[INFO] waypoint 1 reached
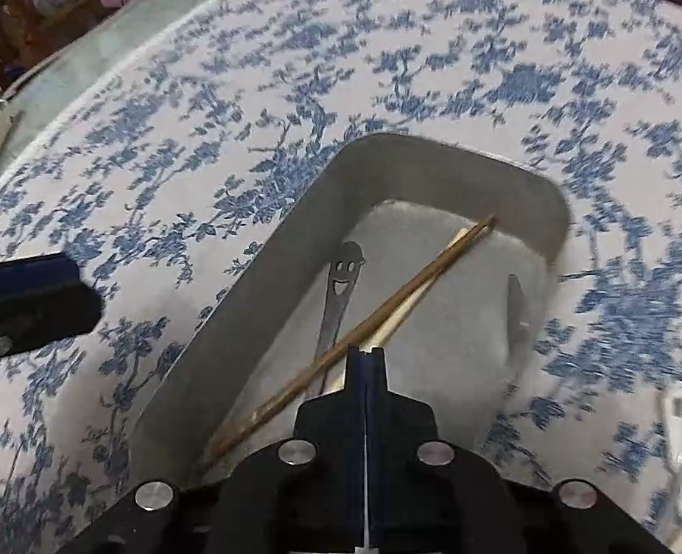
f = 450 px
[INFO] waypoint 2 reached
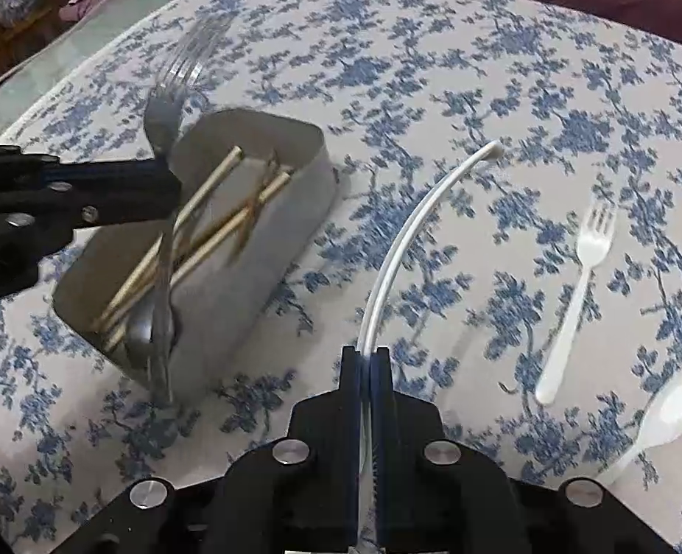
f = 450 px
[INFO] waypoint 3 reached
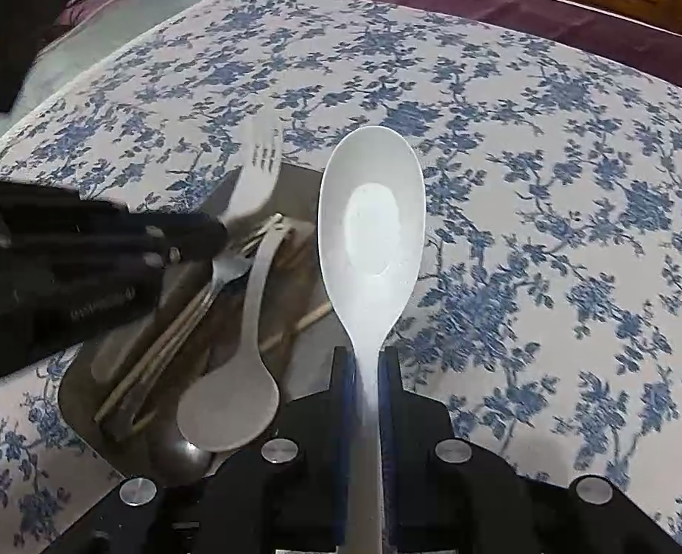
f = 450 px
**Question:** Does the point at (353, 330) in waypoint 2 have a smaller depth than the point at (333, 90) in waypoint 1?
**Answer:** yep

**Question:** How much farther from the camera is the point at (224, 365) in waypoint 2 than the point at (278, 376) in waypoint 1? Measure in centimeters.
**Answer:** 4.7

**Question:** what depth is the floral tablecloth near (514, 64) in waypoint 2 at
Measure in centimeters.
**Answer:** 41.6

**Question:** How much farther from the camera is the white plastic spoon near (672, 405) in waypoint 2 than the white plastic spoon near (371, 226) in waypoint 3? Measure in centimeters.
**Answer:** 6.6

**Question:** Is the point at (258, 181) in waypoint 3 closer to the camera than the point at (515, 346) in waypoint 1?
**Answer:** nope

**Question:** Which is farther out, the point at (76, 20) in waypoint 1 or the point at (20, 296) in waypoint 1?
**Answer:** point at (76, 20) in waypoint 1

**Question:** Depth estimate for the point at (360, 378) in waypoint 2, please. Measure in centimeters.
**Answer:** 11.3

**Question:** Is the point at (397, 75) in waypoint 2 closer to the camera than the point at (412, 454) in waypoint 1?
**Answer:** nope

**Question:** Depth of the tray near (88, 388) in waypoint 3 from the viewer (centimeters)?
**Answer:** 22.7

